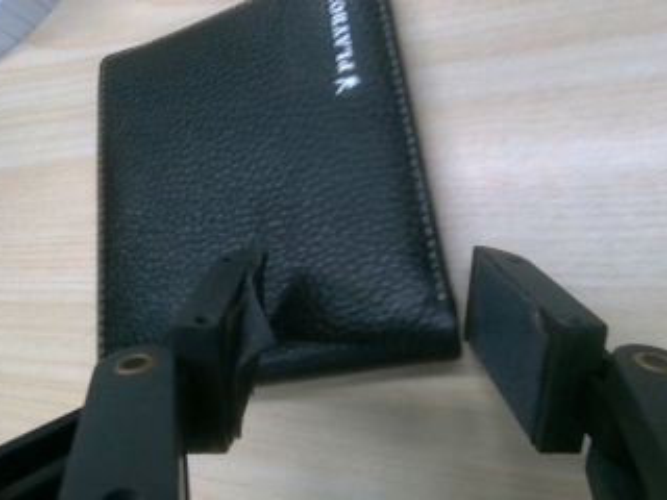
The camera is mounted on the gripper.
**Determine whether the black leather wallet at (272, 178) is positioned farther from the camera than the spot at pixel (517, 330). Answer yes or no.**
Yes

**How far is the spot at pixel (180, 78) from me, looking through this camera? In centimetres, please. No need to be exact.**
17 centimetres, roughly.

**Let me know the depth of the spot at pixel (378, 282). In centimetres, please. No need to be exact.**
About 13 centimetres from the camera.

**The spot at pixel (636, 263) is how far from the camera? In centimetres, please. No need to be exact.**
Roughly 12 centimetres.

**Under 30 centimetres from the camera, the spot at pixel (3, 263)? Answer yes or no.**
Yes

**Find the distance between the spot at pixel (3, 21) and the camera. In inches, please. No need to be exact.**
Maybe 8 inches.

